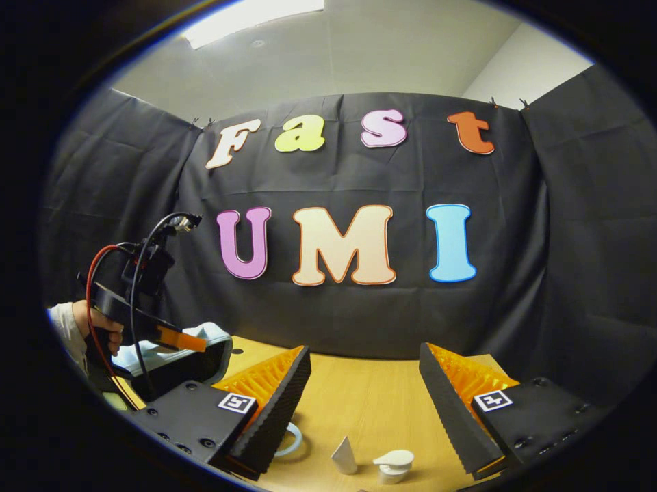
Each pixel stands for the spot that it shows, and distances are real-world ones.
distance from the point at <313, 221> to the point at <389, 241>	11.9 inches
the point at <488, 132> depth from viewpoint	28.3 inches
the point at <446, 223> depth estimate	28.9 inches
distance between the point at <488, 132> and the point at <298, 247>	42.5 inches
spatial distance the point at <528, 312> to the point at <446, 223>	23.5 inches
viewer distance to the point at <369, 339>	29.8 inches
